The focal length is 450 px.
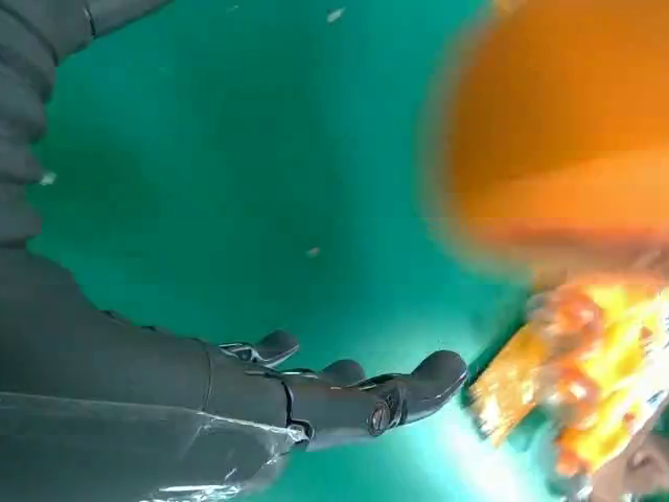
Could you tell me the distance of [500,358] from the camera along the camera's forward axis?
39.5 cm

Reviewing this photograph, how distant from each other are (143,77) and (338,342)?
0.597 ft

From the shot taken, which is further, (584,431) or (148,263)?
(584,431)

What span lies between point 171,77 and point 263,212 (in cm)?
7.3

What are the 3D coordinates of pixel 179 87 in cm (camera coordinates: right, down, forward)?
(-6.2, -6.6, 18.4)

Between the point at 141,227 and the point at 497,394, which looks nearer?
the point at 141,227

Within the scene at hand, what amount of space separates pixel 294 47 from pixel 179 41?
0.050 m

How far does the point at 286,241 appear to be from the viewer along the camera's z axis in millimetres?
238

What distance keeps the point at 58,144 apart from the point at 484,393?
0.368m

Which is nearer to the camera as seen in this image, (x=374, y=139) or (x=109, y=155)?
(x=109, y=155)

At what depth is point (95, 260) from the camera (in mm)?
190

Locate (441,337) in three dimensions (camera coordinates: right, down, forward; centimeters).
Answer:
(8.3, 6.7, 34.6)

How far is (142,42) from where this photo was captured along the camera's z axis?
172mm

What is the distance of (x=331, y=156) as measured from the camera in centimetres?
23.5

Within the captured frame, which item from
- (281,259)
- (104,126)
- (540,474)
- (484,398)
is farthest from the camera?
(540,474)

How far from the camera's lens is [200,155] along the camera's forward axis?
19.8 centimetres

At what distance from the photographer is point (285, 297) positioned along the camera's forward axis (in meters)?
0.250

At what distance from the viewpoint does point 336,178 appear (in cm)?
24.1

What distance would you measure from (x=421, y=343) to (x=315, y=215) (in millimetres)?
147

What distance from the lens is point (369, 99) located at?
235 mm

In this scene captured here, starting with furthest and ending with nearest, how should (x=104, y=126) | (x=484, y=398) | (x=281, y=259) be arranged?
(x=484, y=398)
(x=281, y=259)
(x=104, y=126)

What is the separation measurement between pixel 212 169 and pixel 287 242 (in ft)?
0.183

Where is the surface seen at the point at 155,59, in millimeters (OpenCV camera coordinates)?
(-69, -74, 176)
